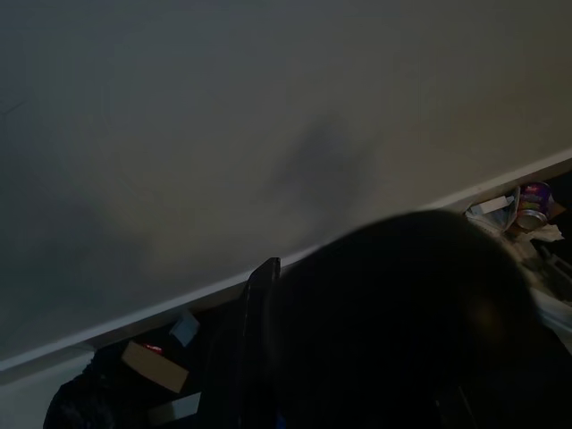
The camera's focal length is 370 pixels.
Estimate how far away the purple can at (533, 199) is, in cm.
76.3
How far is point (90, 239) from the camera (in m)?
0.386
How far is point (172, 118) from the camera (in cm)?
29.1
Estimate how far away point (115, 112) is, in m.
0.268
